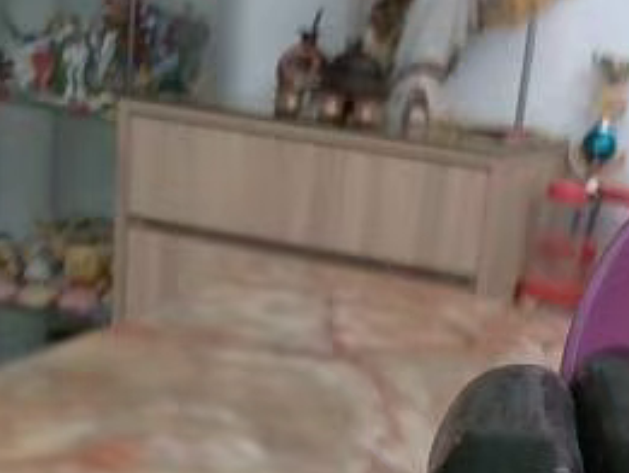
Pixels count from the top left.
depth at point [189, 363] ... 850 mm
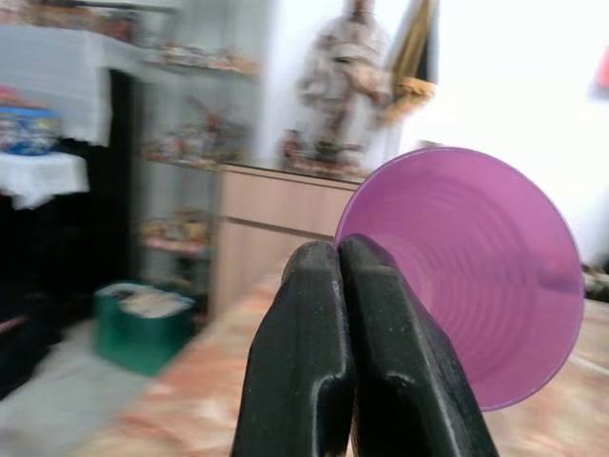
depth at point [500, 181] ... 129 mm
